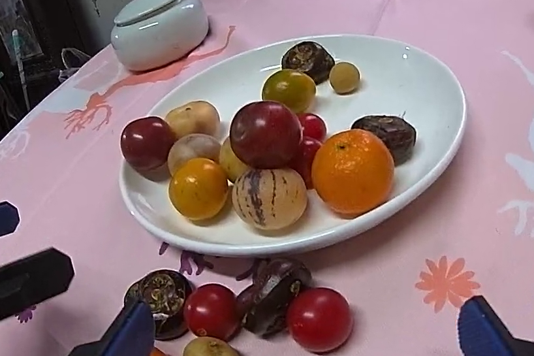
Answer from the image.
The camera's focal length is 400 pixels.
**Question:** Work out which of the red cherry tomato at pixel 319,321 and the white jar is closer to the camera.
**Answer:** The red cherry tomato

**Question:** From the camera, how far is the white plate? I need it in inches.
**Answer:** 12.6 inches

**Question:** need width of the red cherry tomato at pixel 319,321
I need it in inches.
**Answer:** 1.1 inches

